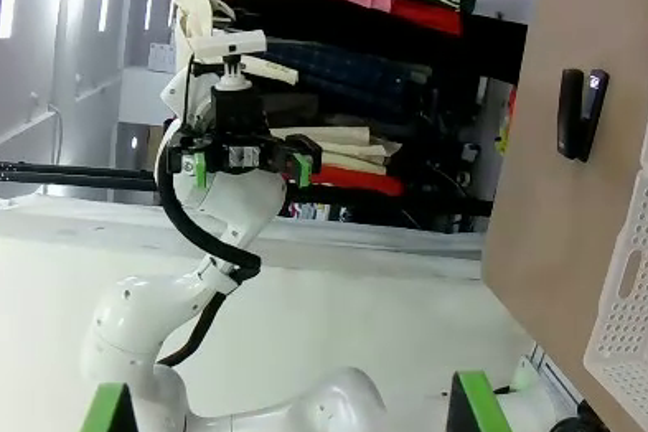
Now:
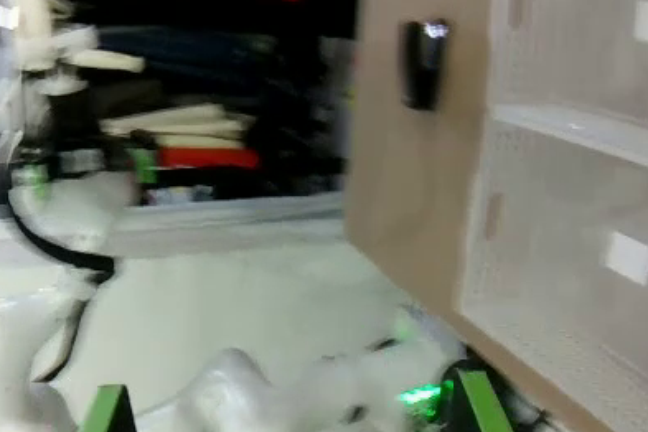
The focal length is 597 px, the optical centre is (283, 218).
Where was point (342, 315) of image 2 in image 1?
[459, 355]
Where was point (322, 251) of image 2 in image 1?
[451, 287]
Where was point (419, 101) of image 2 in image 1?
[571, 150]
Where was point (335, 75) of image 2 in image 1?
[487, 116]
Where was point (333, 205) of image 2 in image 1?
[472, 246]
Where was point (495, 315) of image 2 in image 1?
[615, 373]
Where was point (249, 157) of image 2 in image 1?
[393, 185]
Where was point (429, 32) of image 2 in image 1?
[589, 83]
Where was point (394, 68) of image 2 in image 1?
[551, 114]
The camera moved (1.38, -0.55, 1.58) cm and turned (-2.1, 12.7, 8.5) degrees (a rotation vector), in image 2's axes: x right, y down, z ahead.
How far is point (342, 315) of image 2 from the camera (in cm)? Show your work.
In image 1: (459, 355)
Lens distortion: too large to triangulate
Depth by eye ≈ 215.5 cm
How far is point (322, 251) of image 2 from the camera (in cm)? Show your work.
In image 1: (451, 287)
Lens distortion: small
With the camera's turn undone = (451, 287) rotated by (2.1, -12.7, -8.5) degrees = (321, 248)
Shift in y = 248 - 251 = -3 px, too small to triangulate
Depth by eye ≈ 204.8 cm
